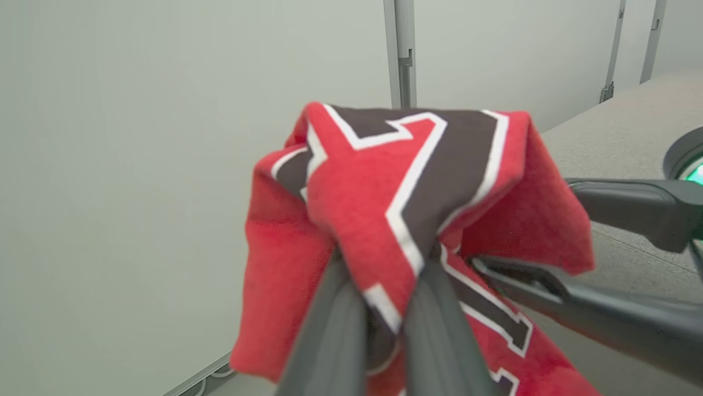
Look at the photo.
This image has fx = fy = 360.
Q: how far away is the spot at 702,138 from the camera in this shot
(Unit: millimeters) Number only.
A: 129
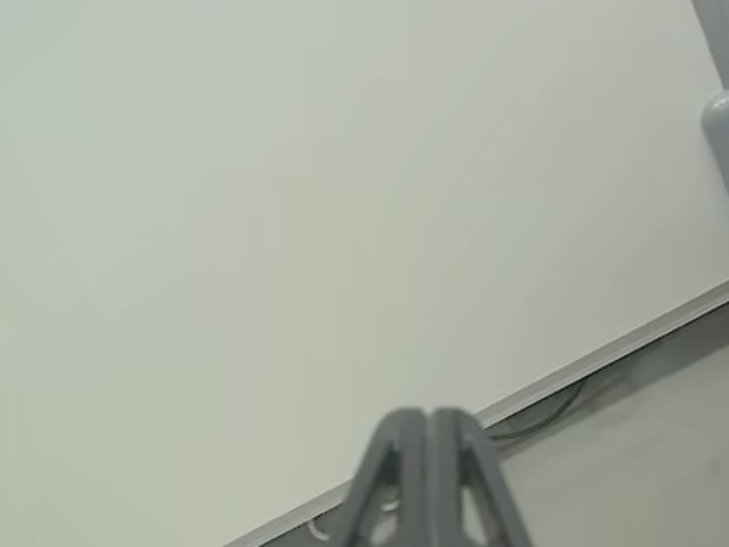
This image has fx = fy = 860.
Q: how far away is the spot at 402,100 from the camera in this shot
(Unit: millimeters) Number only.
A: 655
